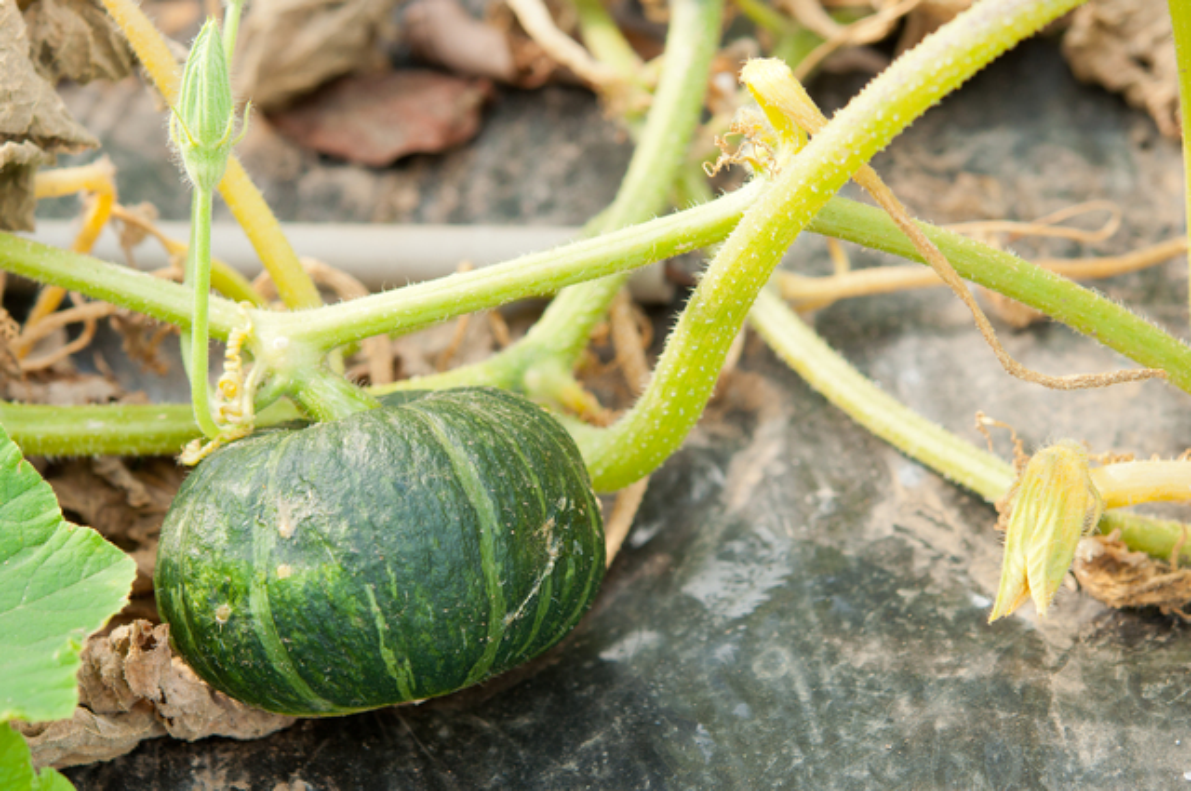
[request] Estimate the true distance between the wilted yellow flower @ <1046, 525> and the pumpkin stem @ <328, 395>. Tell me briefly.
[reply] Just about 0.245 m.
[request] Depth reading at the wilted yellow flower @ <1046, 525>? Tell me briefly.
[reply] Close to 0.512 m.
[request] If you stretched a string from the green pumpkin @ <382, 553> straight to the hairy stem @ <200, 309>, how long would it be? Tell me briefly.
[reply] 0.097 m or so.
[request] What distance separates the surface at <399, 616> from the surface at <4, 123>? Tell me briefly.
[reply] Straight line: 0.233 m.
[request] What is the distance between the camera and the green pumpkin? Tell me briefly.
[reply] 0.514 m, roughly.
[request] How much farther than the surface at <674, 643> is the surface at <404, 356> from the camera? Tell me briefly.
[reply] 0.123 m more distance.
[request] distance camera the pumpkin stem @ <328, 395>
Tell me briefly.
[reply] 0.555 m from the camera.
